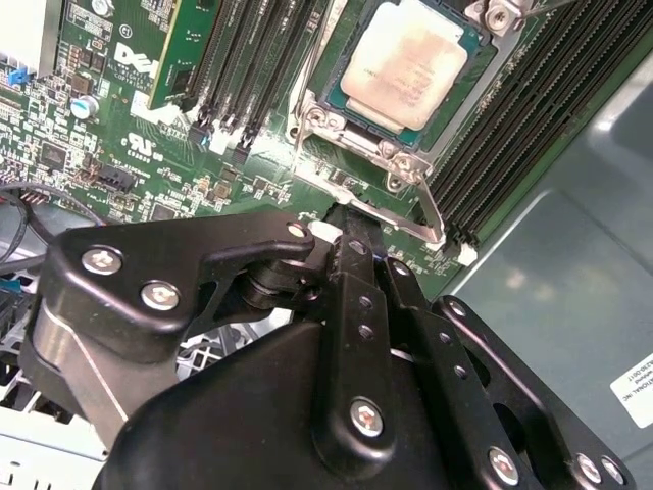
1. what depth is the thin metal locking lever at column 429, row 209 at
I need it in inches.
The thin metal locking lever at column 429, row 209 sits about 7.9 in away.
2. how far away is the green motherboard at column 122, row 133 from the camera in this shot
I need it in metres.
The camera is 0.193 m from the green motherboard at column 122, row 133.
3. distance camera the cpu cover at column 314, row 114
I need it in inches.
The depth is 7.1 in.
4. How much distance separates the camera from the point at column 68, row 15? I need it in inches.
About 6.5 in from the camera.
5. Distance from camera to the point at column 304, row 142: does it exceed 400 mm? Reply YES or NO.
NO
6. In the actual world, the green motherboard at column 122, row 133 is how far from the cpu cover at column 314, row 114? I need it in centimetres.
The distance is about 9.3 cm.
